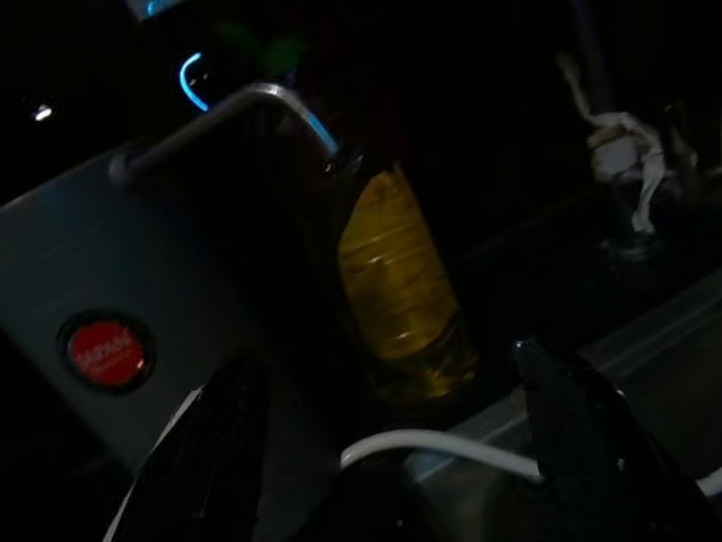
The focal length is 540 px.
(1) Estimate the true distance between point (x=535, y=387) and point (x=9, y=249). [cm]
Solution: The direct distance between point (x=535, y=387) and point (x=9, y=249) works out to 24.1 cm.
(2) I need to know which is nearer the camera, point (x=587, y=137) or point (x=177, y=226).
Solution: Comparing point (x=587, y=137) with point (x=177, y=226), the nearer to the camera is point (x=177, y=226).
(3) What margin of depth does point (x=693, y=153) have over point (x=535, y=387) (cm)?
Solution: Along the depth axis, point (x=693, y=153) lies beyond point (x=535, y=387) by 27.8 cm.
(4) Which one is deeper in the image, point (x=9, y=249) or point (x=517, y=440)?
Solution: Looking at point (x=517, y=440) and point (x=9, y=249), the one further back is point (x=517, y=440).
(5) If I'm looking through this camera, how far away is point (x=612, y=501) (cm)?
Solution: The camera sees point (x=612, y=501) at a depth of 7.3 cm.
